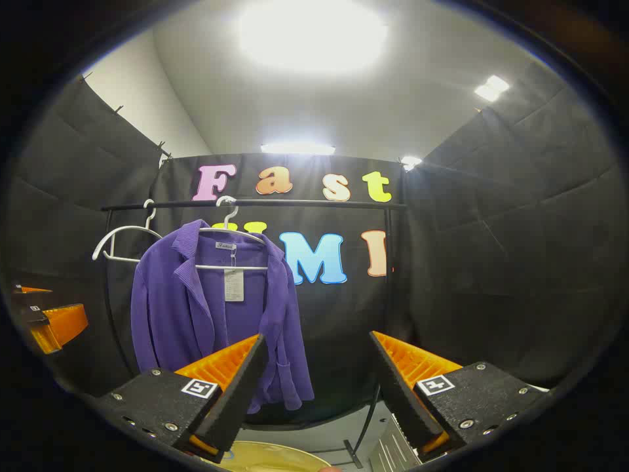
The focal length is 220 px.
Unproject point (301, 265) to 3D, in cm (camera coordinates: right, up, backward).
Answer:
(-6.1, -16.2, -100.0)

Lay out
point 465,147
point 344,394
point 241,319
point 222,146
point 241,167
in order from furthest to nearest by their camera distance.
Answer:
point 222,146, point 241,167, point 344,394, point 465,147, point 241,319

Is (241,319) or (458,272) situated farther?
(458,272)

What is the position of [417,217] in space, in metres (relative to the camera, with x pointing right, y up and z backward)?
(0.597, 0.121, -1.114)

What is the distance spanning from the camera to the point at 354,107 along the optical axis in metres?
2.02

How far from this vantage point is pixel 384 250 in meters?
1.08

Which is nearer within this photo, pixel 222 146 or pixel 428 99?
pixel 428 99

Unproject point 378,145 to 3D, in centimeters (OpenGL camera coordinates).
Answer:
(94.9, 153.4, -278.6)

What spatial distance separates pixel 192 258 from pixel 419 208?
1157 millimetres

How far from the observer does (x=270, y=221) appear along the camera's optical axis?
3.645 ft

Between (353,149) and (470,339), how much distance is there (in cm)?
308.9

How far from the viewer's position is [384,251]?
3.537 ft

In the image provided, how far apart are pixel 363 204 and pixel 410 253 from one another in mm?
723

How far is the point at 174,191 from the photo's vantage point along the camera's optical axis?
1.14 meters

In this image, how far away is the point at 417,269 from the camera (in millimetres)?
1002

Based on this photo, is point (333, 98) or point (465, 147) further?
point (333, 98)

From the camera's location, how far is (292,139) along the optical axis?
2.70m

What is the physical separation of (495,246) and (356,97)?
7.299 ft

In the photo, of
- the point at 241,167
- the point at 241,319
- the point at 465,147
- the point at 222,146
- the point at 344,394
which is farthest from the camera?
the point at 222,146

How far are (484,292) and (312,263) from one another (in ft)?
2.60

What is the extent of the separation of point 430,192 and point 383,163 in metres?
0.54

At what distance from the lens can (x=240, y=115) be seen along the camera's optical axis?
209.1cm

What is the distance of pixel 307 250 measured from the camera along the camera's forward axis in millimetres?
1039
